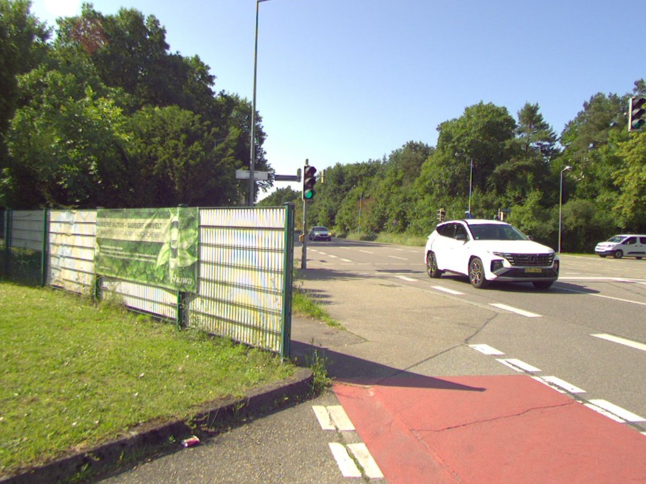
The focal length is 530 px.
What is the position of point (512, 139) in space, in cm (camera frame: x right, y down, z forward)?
(1976, -1041, 5755)

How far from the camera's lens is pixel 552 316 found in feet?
29.5

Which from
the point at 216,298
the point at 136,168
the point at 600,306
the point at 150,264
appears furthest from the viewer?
the point at 136,168

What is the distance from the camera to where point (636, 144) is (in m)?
46.9

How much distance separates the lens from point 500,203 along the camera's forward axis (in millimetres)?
54527

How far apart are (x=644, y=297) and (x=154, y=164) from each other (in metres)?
12.1

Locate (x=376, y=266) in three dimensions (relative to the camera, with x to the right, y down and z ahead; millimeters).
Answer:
(1854, 815, 19350)

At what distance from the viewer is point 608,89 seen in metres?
62.1

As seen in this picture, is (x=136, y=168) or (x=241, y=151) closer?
(x=136, y=168)

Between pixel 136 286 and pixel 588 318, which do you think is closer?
pixel 136 286

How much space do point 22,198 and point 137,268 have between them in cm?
1346

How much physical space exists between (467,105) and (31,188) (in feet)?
184

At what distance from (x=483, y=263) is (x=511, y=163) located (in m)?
48.0

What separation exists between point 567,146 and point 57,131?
65.0 meters

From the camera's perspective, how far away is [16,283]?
10.1m

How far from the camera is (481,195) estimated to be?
56029 millimetres

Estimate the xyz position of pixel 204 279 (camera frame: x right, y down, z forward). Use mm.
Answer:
(-1430, 429, 6323)

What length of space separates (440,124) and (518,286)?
64.7 meters

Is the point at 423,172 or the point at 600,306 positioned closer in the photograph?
the point at 600,306

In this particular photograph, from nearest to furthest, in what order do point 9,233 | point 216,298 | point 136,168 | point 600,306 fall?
point 216,298
point 600,306
point 9,233
point 136,168

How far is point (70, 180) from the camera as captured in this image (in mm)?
14287

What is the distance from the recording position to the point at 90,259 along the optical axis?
859cm

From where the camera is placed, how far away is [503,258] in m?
12.4
